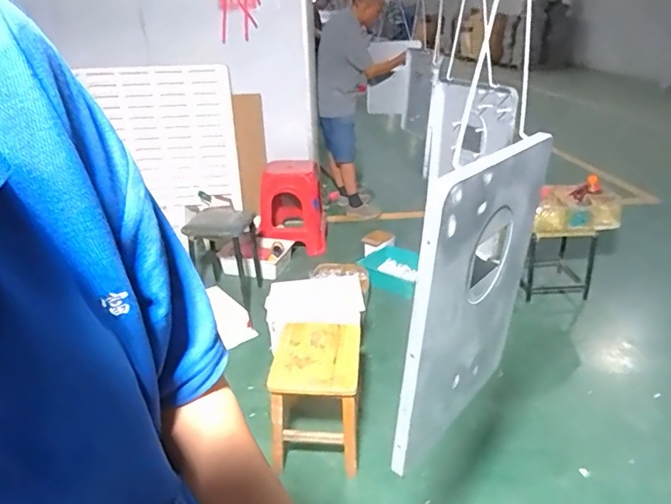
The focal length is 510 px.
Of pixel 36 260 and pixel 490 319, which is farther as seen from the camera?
pixel 490 319

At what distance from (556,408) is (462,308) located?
1.331 meters

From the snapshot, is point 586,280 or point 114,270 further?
point 586,280

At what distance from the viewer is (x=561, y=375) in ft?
6.353

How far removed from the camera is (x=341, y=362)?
4.995 ft

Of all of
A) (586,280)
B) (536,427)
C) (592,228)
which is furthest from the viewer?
(586,280)

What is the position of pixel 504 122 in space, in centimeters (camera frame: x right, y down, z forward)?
(41.7, -32.0, 125.0)

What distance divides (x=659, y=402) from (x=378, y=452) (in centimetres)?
113.5

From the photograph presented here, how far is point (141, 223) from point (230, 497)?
0.191m

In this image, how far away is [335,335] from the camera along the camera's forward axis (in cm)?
163.4

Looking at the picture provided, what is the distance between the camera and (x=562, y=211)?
222.0 centimetres

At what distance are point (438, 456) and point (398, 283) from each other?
3.254 ft

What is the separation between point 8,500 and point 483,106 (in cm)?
133.8

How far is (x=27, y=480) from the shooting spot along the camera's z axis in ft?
0.723

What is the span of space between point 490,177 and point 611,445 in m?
1.467

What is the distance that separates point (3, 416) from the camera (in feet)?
0.700

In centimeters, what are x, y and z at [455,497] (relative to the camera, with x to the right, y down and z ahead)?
(33.9, 69.5, 143.0)

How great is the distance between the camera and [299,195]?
2.820 metres

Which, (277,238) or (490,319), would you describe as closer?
(490,319)

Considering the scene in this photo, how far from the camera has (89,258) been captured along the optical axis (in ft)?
0.885

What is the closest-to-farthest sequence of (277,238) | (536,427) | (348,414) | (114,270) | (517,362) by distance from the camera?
1. (114,270)
2. (348,414)
3. (536,427)
4. (517,362)
5. (277,238)

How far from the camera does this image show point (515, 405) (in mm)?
1761

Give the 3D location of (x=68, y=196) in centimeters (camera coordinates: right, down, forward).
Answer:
(-13.4, -2.8, 25.3)
